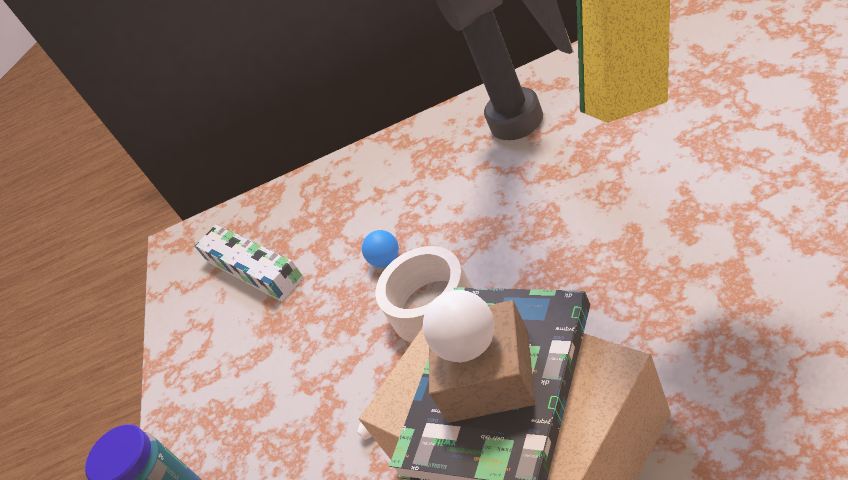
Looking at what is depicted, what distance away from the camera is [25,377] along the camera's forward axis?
8.030ft

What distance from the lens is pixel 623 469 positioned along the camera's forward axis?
734mm

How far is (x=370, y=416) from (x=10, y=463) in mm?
1805

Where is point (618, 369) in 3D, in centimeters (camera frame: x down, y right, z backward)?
(10.7, 16.1, -72.9)

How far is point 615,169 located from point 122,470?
0.618 m

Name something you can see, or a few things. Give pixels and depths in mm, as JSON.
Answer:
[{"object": "box", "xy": [250, 262], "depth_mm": 1100}]

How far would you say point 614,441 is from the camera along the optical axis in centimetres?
70.7

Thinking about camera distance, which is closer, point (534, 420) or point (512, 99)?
point (534, 420)

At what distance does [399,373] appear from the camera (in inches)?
31.97

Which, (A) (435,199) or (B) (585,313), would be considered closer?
(B) (585,313)

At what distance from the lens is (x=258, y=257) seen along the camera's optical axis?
1.101 meters

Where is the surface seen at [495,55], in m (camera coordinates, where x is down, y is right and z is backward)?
(-0.220, 0.085, -1.049)

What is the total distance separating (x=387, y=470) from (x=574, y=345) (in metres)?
0.243

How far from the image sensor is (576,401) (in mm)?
723

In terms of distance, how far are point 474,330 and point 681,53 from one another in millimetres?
615

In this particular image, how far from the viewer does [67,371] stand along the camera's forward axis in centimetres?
239.7

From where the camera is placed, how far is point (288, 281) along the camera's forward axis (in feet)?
3.544

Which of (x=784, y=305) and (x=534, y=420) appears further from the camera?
(x=784, y=305)
